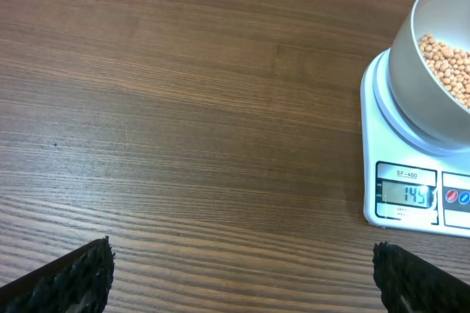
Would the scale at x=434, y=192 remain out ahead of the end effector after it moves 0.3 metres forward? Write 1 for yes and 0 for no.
0
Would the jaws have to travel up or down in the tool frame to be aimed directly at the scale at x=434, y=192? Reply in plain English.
For pointing at the scale at x=434, y=192, the required vertical shift in the gripper's own frame is down.
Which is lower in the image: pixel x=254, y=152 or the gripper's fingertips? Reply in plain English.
The gripper's fingertips are lower in the image.
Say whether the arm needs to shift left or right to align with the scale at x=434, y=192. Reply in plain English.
With respect to the fingers, the scale at x=434, y=192 is located on the right.
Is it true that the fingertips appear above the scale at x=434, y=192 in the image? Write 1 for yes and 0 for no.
0.
